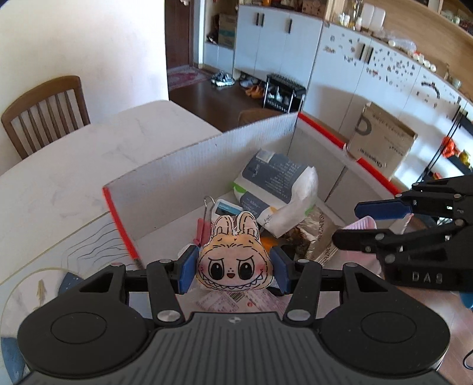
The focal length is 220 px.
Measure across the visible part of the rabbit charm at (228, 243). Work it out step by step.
True size ≈ 5.3 cm
Endpoints: (223, 215), (238, 292)
Size in the image = sqrt((238 - 223)^2 + (292 - 215)^2) = 78 px
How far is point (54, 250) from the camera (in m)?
0.240
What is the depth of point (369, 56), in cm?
114.3
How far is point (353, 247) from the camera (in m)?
0.153
